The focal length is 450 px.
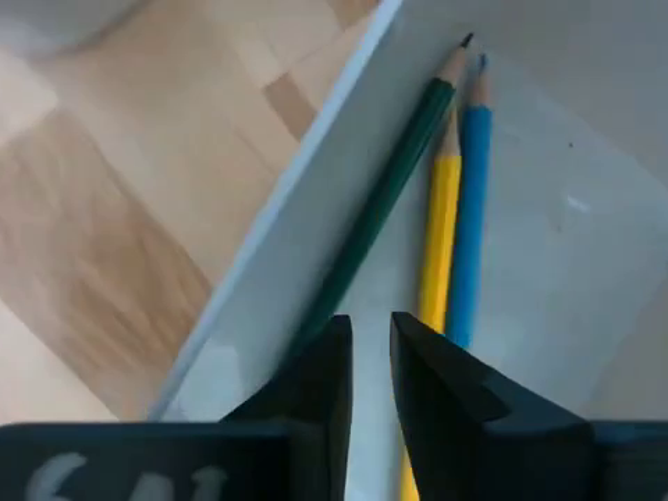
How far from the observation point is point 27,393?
0.12m

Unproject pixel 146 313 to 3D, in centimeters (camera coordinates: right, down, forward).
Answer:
(-5.2, 1.8, 12.5)

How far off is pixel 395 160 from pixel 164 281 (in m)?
0.07

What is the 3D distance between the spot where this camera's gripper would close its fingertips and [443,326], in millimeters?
39

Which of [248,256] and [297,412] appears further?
[248,256]

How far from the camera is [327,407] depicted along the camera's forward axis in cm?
6.2

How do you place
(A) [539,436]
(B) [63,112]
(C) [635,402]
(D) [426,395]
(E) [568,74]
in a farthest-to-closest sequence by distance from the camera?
(C) [635,402], (E) [568,74], (B) [63,112], (D) [426,395], (A) [539,436]

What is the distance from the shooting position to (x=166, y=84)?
0.12 metres

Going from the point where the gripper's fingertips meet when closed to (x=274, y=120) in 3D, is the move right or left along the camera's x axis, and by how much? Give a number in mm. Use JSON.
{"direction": "left", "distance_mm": 25}

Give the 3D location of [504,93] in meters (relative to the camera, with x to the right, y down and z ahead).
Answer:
(0.050, -0.046, 0.134)

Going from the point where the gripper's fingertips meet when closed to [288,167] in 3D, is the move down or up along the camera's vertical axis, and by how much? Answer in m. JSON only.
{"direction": "up", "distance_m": 0.043}

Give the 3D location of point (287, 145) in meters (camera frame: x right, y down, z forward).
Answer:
(-0.013, -0.029, 0.125)

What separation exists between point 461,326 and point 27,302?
0.12 meters

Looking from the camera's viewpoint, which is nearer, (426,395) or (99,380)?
(426,395)

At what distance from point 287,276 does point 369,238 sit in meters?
0.03

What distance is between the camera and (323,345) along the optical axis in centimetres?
8.5

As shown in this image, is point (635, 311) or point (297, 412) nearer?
point (297, 412)

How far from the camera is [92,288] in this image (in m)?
0.12

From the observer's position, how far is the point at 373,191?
13.3cm

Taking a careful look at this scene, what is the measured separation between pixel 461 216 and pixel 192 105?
0.270 feet

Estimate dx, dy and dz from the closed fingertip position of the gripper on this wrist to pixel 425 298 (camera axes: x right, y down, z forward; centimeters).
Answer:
(1.9, -0.6, 2.7)

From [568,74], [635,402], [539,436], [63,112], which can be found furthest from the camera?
[635,402]

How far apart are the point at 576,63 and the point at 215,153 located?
0.11 m

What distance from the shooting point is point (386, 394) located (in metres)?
0.14

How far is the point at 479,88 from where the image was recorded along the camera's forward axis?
132 mm

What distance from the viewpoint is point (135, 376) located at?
12.7 centimetres
